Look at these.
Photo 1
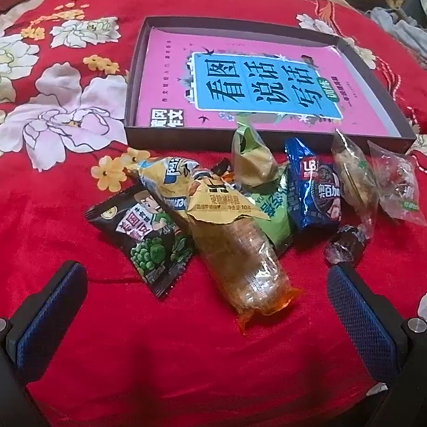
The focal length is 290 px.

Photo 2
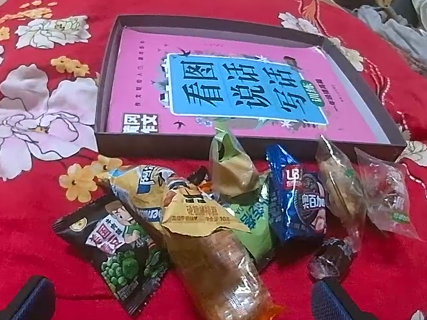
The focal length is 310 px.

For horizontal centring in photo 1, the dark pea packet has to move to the right.
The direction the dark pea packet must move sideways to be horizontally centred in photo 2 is right.
